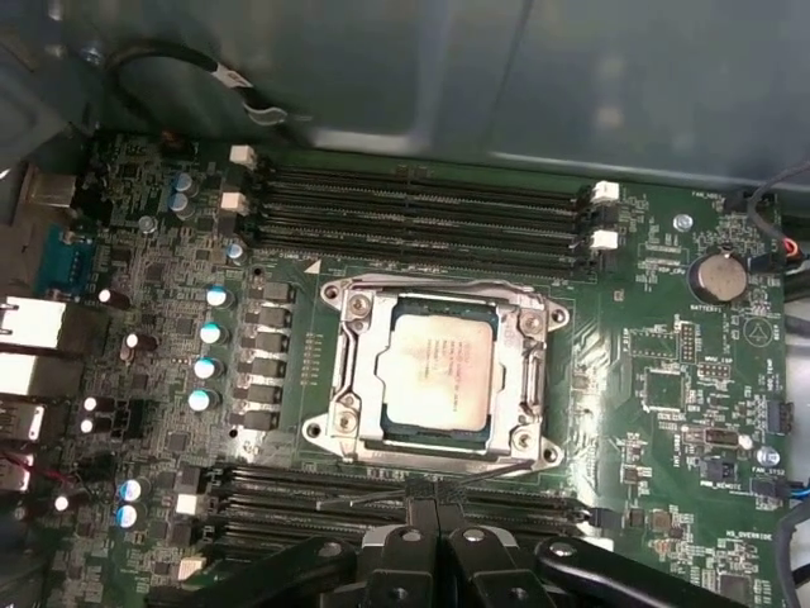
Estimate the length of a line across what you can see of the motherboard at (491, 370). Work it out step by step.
Real size ≈ 29.1 cm
Edges: (84, 370), (784, 370)
Size in the image = 784 − 84 = 700 px
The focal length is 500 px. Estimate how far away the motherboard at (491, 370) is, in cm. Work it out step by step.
Depth = focal length × real size ÷ size in the image = 500 × 29.1 ÷ 700 = 20.8 cm
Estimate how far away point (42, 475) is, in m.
0.19
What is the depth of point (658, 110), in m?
0.17
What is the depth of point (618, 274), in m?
0.21
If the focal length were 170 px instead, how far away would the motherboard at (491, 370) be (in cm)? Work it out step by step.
Depth = focal length × real size ÷ size in the image = 170 × 29.1 ÷ 700 = 7.1 cm
